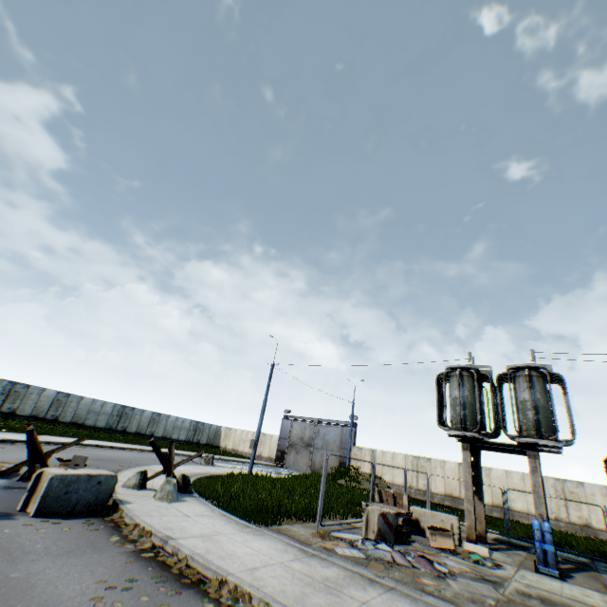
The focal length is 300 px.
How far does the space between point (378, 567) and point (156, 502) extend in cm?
645

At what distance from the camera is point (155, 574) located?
16.9 feet

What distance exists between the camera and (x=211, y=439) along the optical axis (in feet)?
152

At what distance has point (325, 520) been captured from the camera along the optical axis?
39.2 feet

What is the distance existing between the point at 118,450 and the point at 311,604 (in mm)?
24099

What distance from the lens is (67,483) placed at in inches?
287

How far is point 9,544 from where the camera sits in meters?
5.23

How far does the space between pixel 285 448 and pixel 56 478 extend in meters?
35.9

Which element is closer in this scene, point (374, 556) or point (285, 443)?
point (374, 556)

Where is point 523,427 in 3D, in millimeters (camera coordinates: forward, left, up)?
(11383, -8235, -4642)

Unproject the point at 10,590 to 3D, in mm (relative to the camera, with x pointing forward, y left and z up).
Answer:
(4012, 3868, -3792)

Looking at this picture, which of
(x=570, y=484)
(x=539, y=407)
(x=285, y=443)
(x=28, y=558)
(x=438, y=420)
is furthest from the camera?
(x=285, y=443)

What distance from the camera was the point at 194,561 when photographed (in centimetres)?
566

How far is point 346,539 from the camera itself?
894 cm

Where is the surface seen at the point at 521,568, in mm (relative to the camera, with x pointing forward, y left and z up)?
(9359, -6712, -8175)

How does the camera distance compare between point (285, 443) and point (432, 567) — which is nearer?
point (432, 567)

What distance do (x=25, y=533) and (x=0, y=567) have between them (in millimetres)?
1604

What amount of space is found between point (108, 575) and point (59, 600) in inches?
38.5

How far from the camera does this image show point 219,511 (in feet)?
30.6

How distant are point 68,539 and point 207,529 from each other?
2816 millimetres

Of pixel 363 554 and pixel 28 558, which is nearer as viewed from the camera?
pixel 28 558

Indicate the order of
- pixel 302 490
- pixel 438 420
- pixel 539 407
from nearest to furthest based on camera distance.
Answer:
pixel 539 407, pixel 438 420, pixel 302 490

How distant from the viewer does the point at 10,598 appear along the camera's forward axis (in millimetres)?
3842
